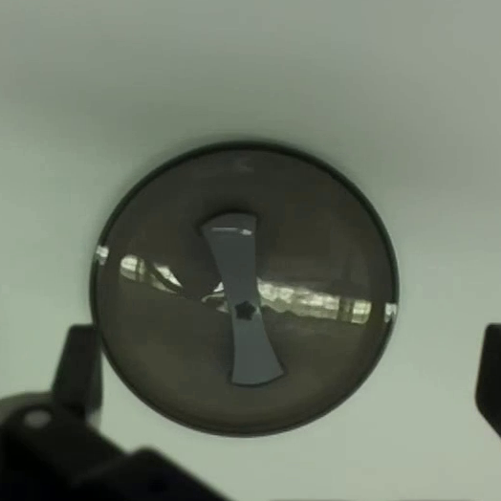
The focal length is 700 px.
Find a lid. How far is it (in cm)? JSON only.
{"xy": [247, 272], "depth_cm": 25.6}
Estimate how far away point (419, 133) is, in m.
0.246
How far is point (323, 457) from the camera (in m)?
0.279
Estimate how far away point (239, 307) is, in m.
0.258
